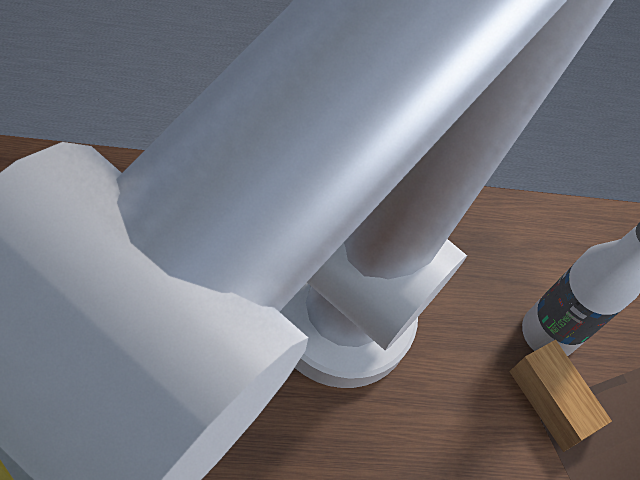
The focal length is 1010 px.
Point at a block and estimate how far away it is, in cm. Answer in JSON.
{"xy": [560, 395], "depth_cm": 95.0}
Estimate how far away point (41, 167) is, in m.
0.361
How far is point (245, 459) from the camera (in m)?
0.905
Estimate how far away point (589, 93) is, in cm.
225.8
